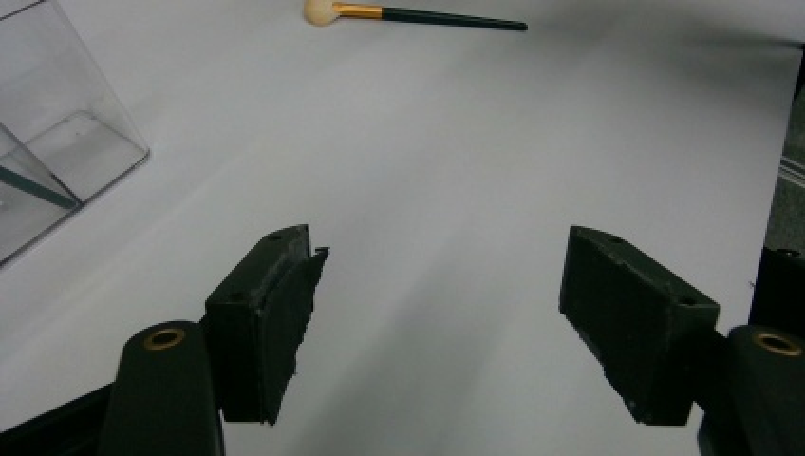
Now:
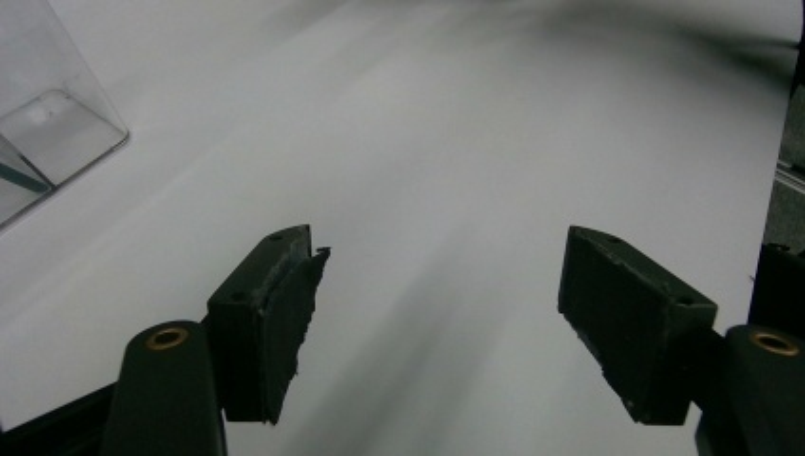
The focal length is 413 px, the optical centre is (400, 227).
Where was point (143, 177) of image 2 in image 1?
[161, 191]
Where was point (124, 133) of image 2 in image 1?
[145, 151]
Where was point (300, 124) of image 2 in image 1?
[309, 137]
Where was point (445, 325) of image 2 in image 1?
[448, 328]
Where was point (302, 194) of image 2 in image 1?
[311, 205]
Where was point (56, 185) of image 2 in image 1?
[82, 201]
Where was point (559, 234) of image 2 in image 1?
[560, 235]
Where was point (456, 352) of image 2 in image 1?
[460, 354]
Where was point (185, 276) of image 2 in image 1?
[201, 284]
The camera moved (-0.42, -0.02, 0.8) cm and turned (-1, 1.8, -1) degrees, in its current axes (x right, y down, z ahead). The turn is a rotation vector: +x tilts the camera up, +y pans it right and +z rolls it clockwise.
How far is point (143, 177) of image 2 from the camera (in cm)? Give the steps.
Same point in image 1: (161, 191)
Lens distortion: small
Corrected for the turn = (161, 191) rotated by (1, -1.8, 1) degrees = (144, 179)
Parallax in y = 179 - 177 = 2 px, too small to triangulate
Depth ≈ 19.6 cm
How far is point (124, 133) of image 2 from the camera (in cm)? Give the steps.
Same point in image 1: (145, 151)
Lens distortion: small
Corrected for the turn = (145, 151) rotated by (1, -1.8, 1) degrees = (127, 137)
Parallax in y = 137 - 133 = 4 px, too small to triangulate
Depth ≈ 20.5 cm
